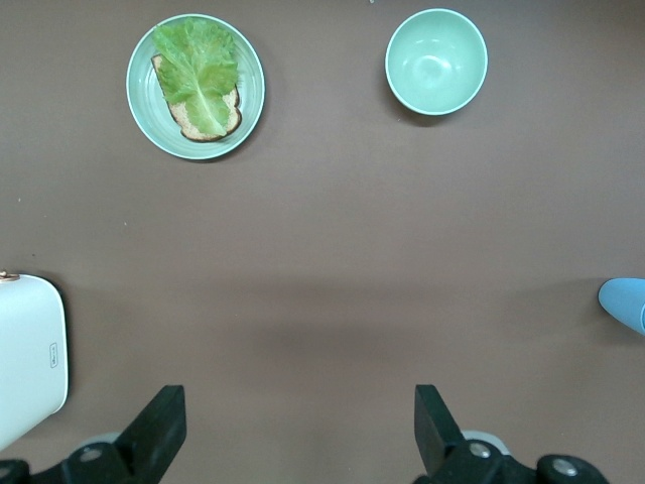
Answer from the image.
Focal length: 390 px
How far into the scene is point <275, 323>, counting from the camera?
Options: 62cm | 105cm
62cm
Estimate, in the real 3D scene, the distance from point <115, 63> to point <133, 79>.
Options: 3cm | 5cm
5cm
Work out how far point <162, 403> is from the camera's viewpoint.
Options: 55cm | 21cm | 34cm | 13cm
13cm
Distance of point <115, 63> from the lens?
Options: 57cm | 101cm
57cm
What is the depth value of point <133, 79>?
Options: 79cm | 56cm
56cm
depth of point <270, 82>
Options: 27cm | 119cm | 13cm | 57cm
57cm
